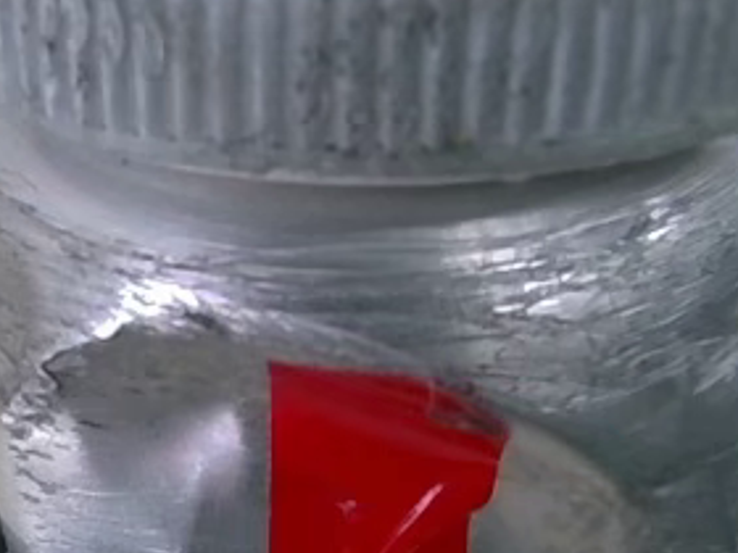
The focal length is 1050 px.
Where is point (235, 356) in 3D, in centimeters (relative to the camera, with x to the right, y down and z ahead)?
(-0.7, 0.4, 5.6)

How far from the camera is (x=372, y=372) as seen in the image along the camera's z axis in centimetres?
5.6

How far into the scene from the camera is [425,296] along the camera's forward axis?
2.19 inches

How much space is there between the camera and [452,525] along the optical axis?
2.22 inches

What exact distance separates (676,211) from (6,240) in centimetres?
3.7

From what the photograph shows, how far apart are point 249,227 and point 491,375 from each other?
15 mm

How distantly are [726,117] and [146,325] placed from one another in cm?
3.2

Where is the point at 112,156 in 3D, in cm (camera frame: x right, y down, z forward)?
(-1.4, -0.6, 5.5)

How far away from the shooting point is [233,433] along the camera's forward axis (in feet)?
0.185

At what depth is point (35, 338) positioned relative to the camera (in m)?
0.059

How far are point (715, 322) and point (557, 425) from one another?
0.011 metres

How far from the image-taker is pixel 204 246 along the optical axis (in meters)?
0.055

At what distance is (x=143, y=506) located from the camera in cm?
5.8

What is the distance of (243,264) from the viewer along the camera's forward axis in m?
0.055

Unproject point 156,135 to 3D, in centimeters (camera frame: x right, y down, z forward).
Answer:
(-1.1, -0.7, 5.3)

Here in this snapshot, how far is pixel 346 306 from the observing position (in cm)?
5.5
